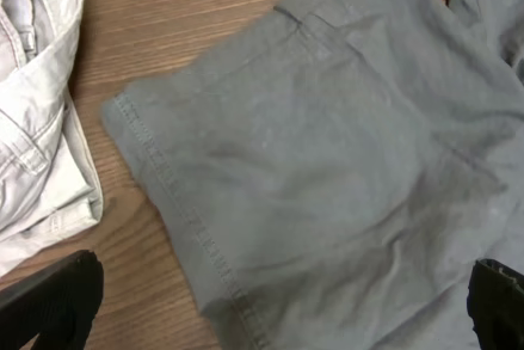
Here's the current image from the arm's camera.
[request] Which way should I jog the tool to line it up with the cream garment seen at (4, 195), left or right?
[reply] left
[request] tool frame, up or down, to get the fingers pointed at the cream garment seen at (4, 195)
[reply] down
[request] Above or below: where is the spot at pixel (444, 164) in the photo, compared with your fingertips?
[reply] above
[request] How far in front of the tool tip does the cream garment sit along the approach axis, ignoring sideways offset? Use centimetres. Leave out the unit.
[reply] 11.5
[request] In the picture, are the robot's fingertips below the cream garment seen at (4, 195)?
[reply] yes
